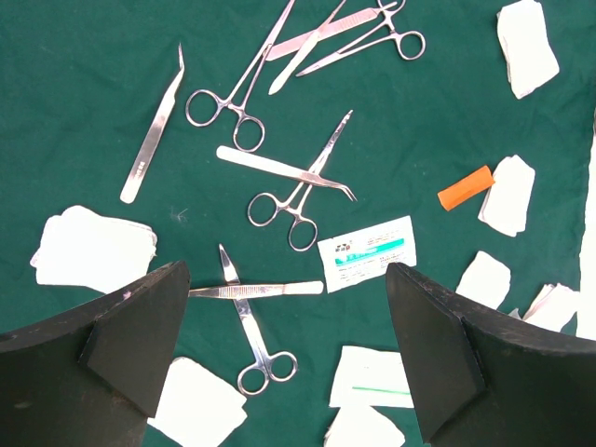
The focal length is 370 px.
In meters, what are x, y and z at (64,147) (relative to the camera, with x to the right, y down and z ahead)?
(-0.166, -0.057, 0.253)

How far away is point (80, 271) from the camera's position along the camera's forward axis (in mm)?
258

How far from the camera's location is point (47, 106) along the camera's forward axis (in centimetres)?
24.7

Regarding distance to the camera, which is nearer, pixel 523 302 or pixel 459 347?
pixel 459 347

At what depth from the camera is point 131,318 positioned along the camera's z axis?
0.101 meters

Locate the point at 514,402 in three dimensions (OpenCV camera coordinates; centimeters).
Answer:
(3.6, 2.9, 6.1)

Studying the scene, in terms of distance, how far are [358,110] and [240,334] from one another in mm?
216

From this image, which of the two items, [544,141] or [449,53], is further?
[544,141]

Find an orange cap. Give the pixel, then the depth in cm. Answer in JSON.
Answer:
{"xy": [465, 186], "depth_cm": 35.3}

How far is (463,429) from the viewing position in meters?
0.081

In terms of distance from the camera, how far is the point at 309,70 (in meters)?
0.297

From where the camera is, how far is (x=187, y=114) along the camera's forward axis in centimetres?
27.2

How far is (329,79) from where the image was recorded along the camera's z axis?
303 millimetres

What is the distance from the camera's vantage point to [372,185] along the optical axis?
0.326 m

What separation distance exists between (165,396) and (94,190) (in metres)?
0.166

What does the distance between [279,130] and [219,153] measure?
5.2 cm

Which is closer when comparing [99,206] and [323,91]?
[99,206]

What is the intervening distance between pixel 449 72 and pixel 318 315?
0.253 m
